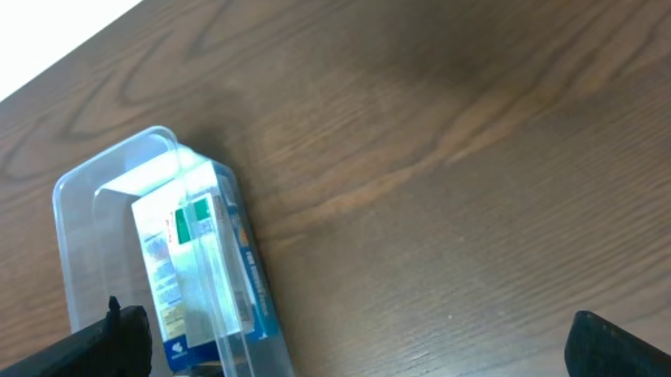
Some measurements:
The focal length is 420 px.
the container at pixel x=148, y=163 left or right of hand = Left.
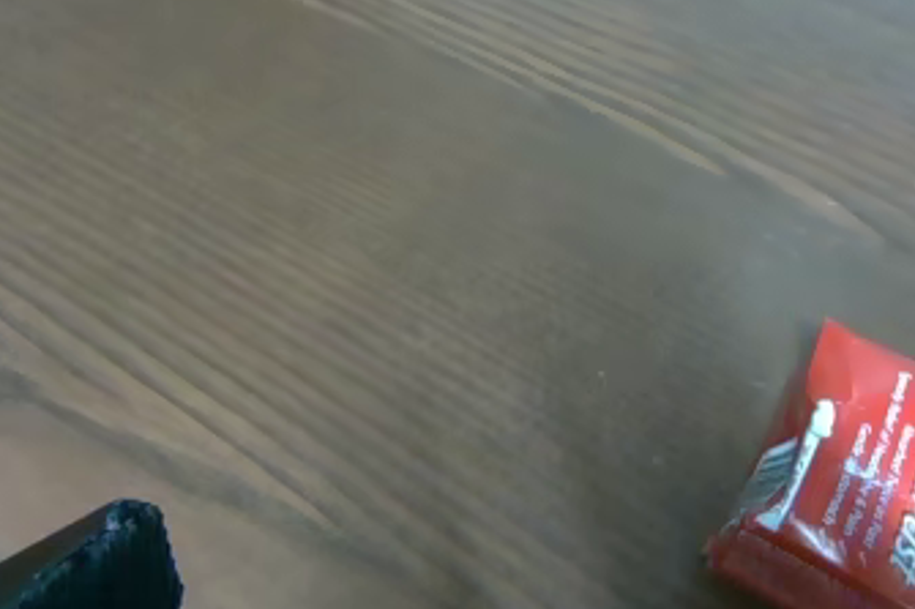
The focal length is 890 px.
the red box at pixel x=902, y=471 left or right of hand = Right.
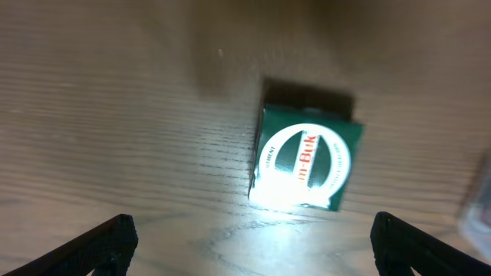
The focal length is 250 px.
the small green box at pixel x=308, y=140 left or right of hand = Right.
